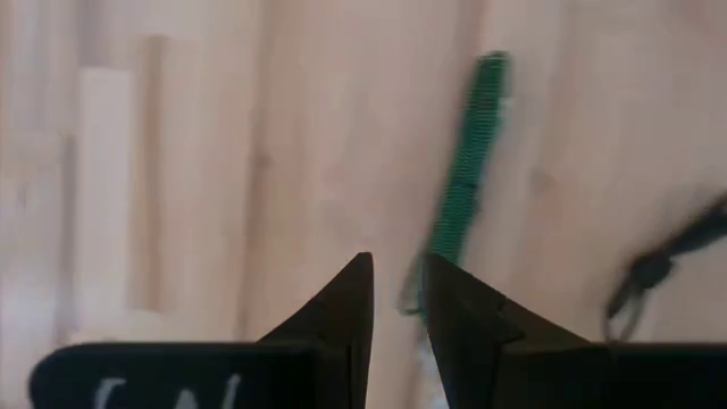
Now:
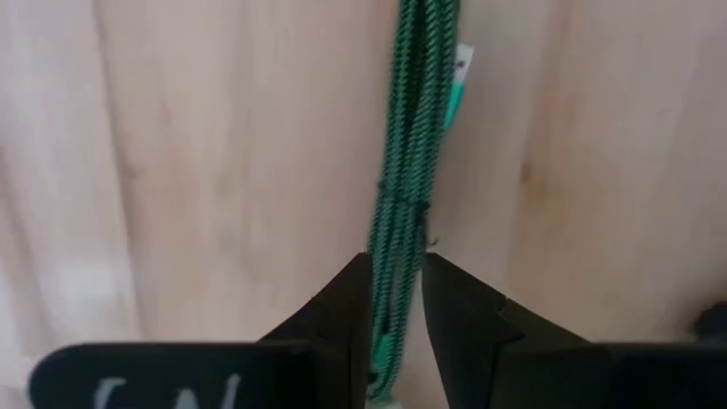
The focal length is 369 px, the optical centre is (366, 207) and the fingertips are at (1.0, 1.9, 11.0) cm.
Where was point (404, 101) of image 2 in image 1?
[465, 128]
